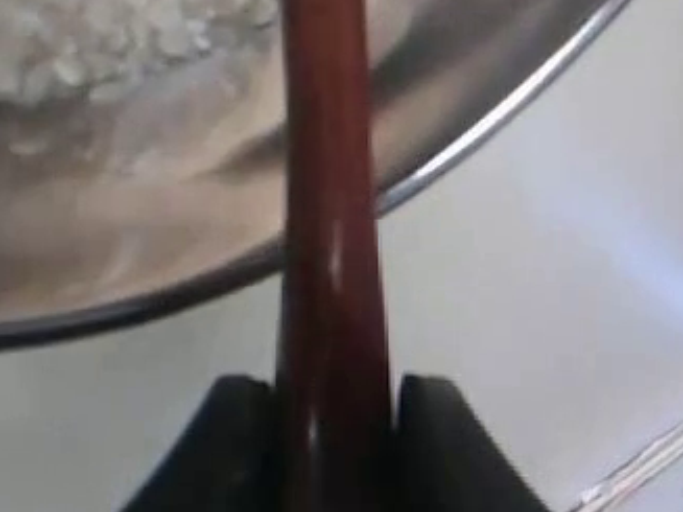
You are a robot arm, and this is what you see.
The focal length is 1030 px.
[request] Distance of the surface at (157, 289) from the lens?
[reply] The surface at (157, 289) sits about 12 cm away.
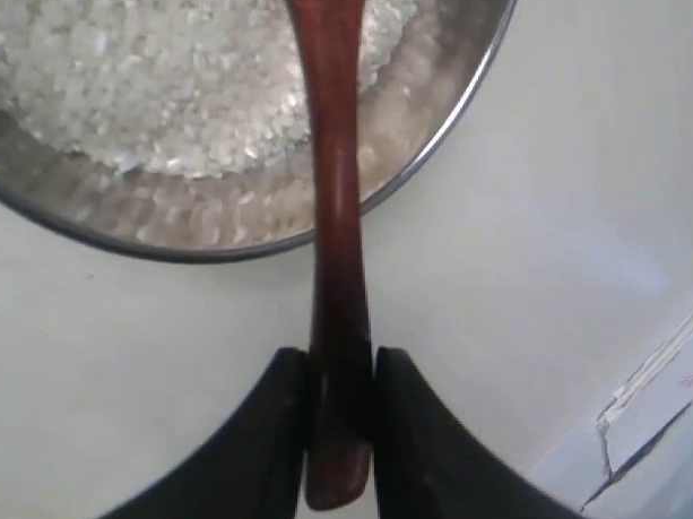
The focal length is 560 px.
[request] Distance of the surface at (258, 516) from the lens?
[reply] The surface at (258, 516) sits about 6 cm away.
